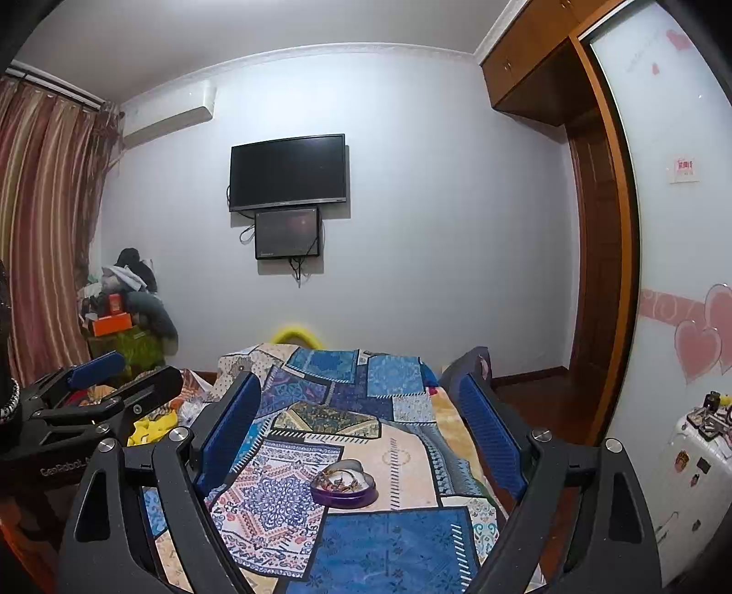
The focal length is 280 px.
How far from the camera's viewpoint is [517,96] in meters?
1.260

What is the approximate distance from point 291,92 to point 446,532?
2.189m

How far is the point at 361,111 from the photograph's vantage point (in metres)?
1.530

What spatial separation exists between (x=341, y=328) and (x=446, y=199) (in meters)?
1.047

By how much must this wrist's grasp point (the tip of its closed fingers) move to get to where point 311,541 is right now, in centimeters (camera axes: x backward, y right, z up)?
(-14.8, -6.2, -28.8)

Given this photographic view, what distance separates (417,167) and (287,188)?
2.636ft

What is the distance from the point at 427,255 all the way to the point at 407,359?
2.831 feet

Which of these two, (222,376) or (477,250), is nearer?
(222,376)

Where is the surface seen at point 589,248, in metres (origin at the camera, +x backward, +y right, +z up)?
(-1.488, 1.676, 0.384)

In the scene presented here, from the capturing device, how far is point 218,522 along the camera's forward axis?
275 millimetres

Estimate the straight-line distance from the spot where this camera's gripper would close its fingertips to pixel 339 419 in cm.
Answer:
54.3

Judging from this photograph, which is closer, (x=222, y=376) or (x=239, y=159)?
(x=222, y=376)

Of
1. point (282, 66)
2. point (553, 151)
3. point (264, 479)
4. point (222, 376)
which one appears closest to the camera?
point (264, 479)

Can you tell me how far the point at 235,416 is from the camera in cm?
10.2

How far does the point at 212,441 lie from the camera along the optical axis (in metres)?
0.083

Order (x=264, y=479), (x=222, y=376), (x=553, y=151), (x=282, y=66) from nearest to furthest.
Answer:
(x=264, y=479) → (x=222, y=376) → (x=282, y=66) → (x=553, y=151)

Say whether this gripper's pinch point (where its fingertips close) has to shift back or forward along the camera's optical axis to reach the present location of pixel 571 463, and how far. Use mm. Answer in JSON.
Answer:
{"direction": "back", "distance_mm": 65}

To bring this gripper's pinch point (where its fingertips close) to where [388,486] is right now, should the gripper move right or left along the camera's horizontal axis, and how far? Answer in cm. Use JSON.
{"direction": "right", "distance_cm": 5.1}

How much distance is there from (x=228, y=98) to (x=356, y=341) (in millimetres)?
1962

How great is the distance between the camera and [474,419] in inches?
4.48

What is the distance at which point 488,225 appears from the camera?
1661 mm

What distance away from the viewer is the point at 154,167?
5.071 ft

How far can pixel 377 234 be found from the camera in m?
1.665

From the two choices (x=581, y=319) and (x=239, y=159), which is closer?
(x=239, y=159)

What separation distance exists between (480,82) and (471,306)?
1692mm

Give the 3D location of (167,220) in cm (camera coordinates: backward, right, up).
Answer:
(-161.8, -133.3, 57.6)

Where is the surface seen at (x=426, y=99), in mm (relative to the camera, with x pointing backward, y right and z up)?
(-1514, 476, 1372)
